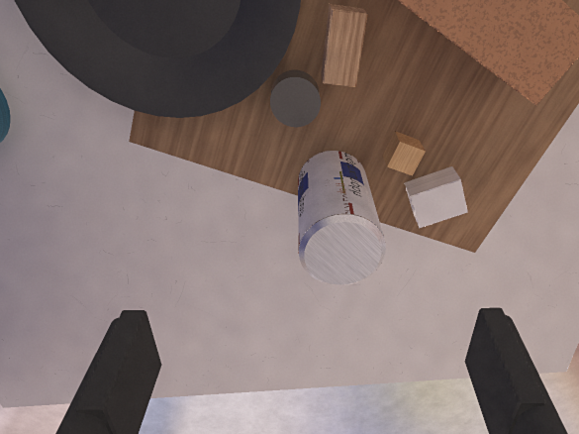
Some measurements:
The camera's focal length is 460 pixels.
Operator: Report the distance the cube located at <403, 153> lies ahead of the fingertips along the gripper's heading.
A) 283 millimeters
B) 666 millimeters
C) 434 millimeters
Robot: A) 283 millimeters
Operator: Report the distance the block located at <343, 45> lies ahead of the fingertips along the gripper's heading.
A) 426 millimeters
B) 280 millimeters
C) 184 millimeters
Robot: B) 280 millimeters
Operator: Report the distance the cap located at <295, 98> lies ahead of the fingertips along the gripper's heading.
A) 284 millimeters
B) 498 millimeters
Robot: A) 284 millimeters
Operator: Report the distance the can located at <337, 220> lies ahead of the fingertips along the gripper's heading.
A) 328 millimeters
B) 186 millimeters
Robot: B) 186 millimeters
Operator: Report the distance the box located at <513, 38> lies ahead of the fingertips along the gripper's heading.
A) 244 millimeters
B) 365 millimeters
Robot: A) 244 millimeters
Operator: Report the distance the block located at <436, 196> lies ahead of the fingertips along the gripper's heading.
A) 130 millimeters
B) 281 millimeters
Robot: B) 281 millimeters
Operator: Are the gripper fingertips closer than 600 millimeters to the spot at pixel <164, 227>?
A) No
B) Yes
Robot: B) Yes
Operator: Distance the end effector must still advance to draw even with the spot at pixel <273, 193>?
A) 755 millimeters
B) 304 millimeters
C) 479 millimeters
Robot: B) 304 millimeters
